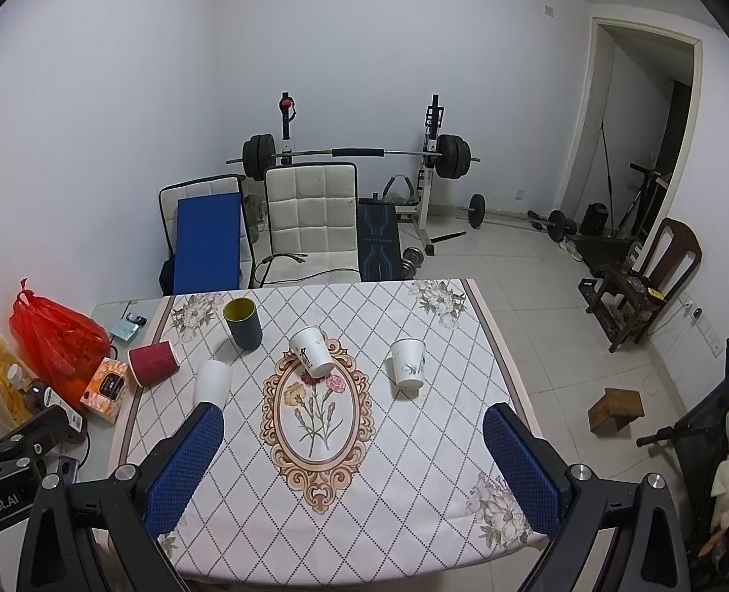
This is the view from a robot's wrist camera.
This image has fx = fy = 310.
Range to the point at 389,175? 235.6 centimeters
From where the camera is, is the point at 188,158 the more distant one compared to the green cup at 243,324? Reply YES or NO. YES
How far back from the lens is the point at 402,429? 53.9 centimeters
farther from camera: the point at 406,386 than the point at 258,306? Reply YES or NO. NO
